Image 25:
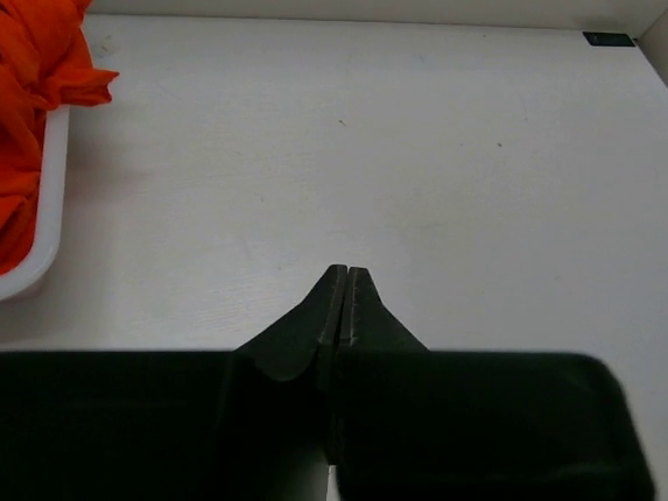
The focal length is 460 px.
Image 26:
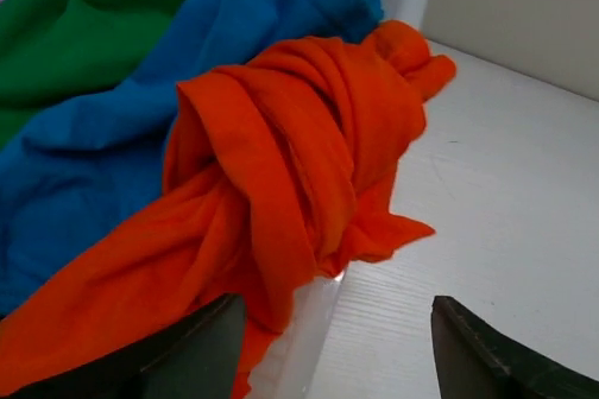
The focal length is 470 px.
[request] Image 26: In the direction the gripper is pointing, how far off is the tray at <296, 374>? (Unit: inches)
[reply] 0.4
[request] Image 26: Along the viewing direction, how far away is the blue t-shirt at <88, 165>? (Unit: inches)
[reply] 8.4
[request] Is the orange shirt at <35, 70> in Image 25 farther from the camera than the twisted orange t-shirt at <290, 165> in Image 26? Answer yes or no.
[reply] Yes
